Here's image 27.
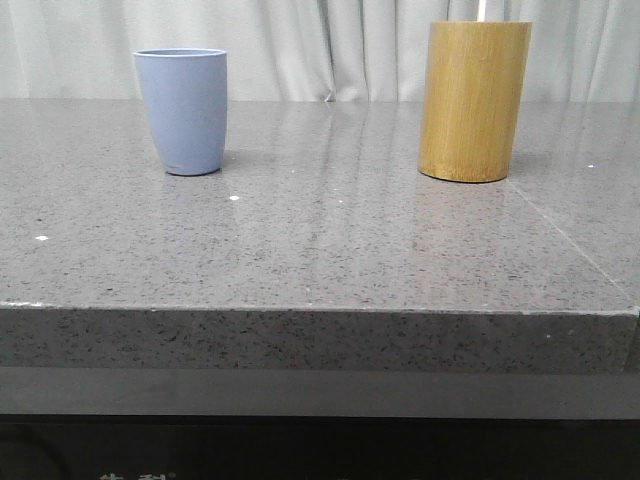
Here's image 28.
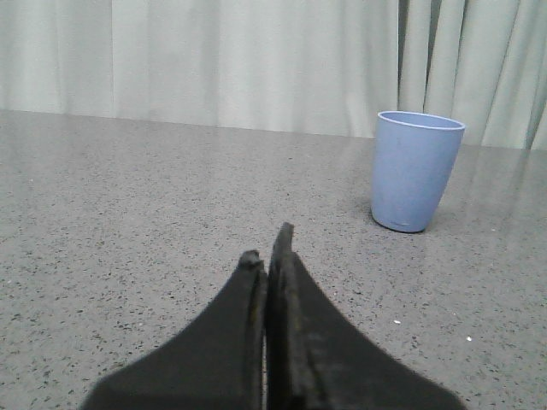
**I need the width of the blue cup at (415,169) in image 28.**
68 millimetres

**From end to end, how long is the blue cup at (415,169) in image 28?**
122 millimetres

